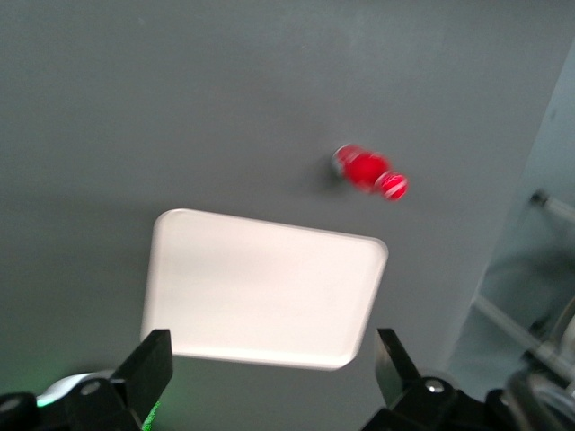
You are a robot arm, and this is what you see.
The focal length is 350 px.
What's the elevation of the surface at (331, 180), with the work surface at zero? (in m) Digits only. 0.000
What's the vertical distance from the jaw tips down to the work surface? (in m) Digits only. 0.390
